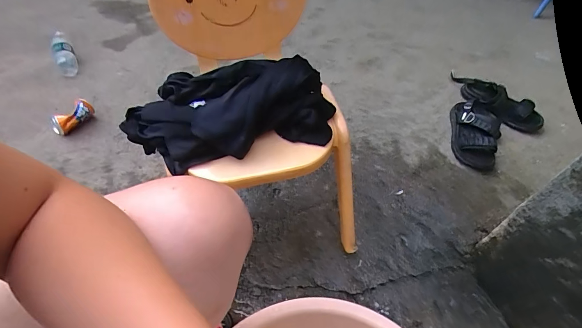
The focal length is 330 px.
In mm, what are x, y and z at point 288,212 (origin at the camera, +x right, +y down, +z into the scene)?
(-7, 120, 816)

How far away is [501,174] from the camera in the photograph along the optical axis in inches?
31.28

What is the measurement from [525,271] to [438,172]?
0.895 feet

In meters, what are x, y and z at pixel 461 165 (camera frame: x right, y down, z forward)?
(0.425, 0.005, 0.818)

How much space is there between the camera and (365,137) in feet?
2.988

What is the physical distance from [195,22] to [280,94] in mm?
200

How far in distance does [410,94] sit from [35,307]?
96.7cm

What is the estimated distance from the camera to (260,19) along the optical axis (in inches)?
23.64

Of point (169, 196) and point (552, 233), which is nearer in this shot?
point (169, 196)

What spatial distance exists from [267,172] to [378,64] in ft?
2.328

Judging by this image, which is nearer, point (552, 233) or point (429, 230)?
point (552, 233)

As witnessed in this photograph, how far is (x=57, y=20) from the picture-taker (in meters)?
1.085

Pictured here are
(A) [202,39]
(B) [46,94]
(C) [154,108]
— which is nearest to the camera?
(C) [154,108]

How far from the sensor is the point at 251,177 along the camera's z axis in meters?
0.519

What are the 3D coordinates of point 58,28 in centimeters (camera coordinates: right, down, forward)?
(-76.6, -44.3, 107.7)

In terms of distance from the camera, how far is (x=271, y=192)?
33.17 inches

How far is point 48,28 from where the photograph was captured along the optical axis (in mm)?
1089

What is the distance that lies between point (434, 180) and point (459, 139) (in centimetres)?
12.7

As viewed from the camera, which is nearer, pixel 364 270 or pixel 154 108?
pixel 154 108

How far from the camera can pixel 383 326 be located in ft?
1.776

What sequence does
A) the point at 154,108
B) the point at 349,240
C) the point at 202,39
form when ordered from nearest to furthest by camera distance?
the point at 154,108, the point at 202,39, the point at 349,240

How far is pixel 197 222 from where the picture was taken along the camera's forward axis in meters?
0.297

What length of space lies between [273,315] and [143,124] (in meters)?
0.381
